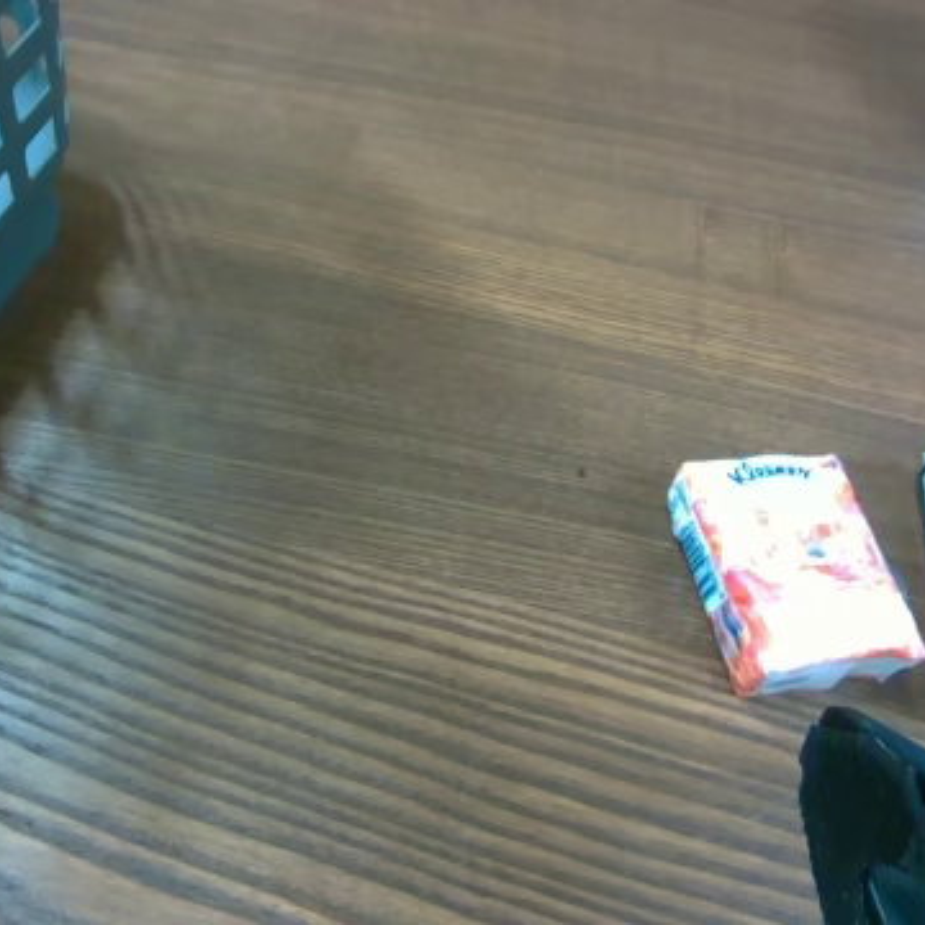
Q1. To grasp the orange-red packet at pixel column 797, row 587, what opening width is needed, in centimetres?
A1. about 5.3 cm

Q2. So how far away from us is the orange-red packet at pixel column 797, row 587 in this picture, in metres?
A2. about 0.244 m

